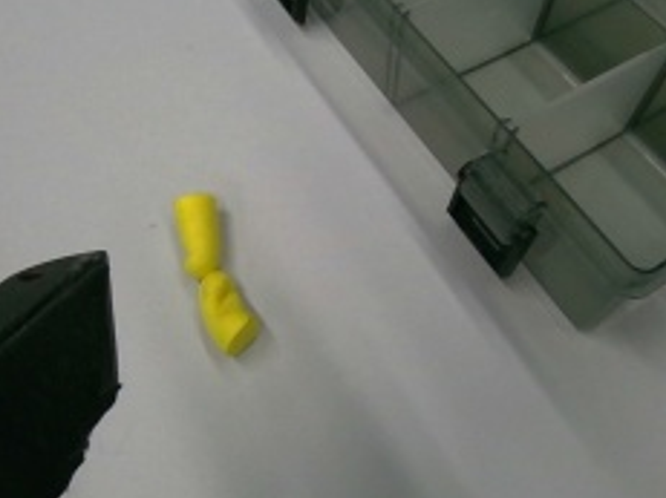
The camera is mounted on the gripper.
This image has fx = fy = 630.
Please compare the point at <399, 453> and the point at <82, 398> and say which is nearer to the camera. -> the point at <82, 398>
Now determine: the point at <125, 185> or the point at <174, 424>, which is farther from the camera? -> the point at <125, 185>
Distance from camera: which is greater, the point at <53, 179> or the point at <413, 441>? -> the point at <53, 179>
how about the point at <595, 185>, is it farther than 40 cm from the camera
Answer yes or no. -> no
